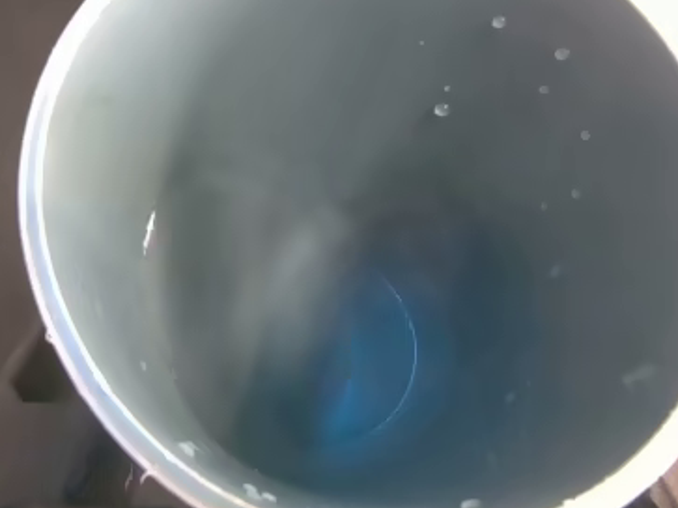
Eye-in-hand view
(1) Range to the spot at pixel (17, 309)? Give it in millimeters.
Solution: 276
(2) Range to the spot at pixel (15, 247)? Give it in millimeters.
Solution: 277
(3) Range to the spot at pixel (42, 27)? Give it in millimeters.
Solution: 298
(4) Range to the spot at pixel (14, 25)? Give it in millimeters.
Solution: 285
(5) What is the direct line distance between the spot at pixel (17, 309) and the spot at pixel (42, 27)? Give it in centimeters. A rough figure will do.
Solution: 15
